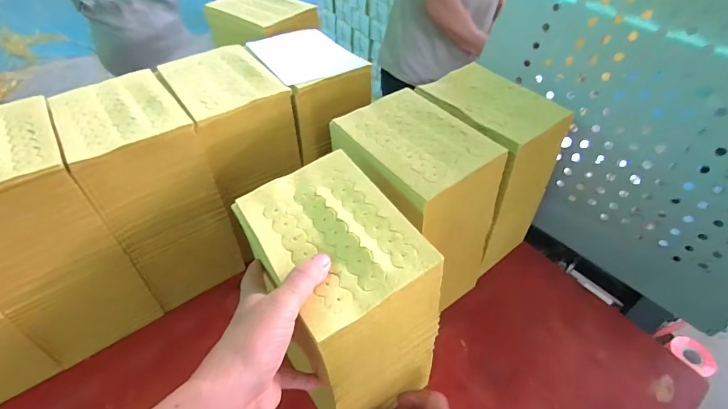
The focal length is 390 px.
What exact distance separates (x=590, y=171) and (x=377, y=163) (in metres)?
0.342

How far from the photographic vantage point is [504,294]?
1.820 ft

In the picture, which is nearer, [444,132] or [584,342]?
[444,132]

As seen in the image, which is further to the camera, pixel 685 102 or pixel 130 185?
pixel 685 102

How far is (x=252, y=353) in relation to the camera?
0.832ft

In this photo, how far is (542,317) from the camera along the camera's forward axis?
0.534 m

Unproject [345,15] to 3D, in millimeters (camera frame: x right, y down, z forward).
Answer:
(-100, -1029, 2130)

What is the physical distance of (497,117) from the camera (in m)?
0.463

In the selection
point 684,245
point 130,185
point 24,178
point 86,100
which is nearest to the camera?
point 24,178

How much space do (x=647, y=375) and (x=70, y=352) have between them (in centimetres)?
68.1

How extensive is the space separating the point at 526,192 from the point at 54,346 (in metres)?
0.582

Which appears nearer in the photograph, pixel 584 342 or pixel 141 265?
pixel 141 265

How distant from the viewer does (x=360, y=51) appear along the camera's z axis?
2124mm

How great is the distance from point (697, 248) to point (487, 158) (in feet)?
1.083

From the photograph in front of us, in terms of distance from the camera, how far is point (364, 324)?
0.303m

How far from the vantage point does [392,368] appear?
14.73 inches

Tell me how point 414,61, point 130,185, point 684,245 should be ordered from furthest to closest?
1. point 414,61
2. point 684,245
3. point 130,185

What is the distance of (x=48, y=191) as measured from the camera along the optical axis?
362mm

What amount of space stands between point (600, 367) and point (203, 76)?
609mm

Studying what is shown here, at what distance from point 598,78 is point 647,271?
286 millimetres

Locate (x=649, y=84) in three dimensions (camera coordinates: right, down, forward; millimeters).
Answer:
(345, -145, 474)

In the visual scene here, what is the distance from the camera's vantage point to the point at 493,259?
57.1 cm

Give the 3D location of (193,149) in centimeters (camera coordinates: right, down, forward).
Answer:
(-18.5, -6.0, 42.5)
